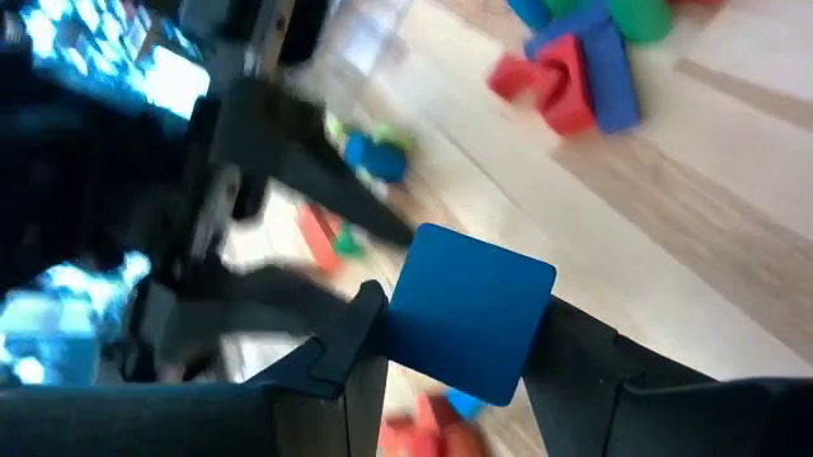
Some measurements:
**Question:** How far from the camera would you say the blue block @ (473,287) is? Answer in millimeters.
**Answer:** 82 mm.

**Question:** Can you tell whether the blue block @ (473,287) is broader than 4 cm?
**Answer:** No.

